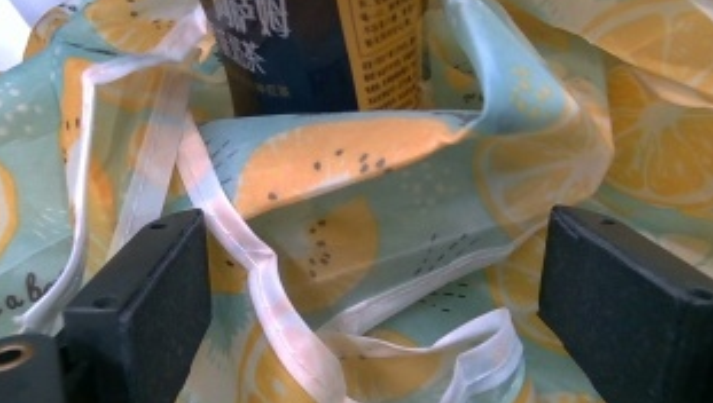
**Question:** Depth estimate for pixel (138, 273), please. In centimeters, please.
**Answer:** approx. 6.6 cm

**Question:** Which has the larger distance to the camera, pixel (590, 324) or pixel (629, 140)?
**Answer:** pixel (629, 140)

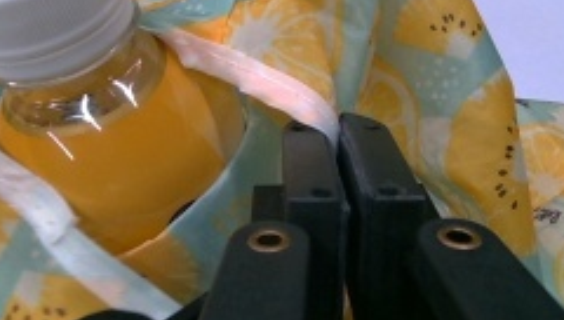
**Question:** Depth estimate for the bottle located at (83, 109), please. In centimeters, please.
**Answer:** approx. 10.9 cm

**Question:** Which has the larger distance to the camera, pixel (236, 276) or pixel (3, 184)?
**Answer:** pixel (3, 184)

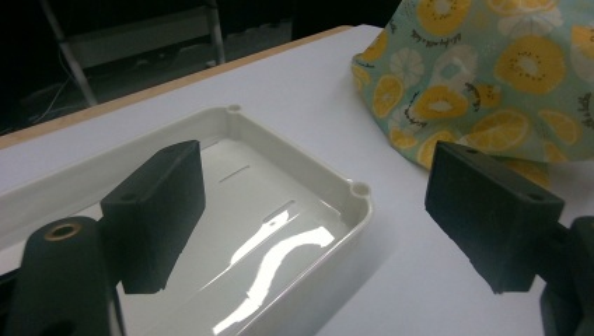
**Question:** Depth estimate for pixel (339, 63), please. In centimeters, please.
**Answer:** approx. 50.4 cm

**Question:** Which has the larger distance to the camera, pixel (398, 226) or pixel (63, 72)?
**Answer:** pixel (63, 72)

